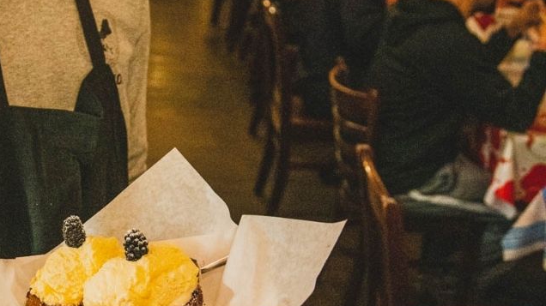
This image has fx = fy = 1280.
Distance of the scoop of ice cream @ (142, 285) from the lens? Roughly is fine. 1.2 m
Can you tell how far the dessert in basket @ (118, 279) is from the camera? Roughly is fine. 1.2 m
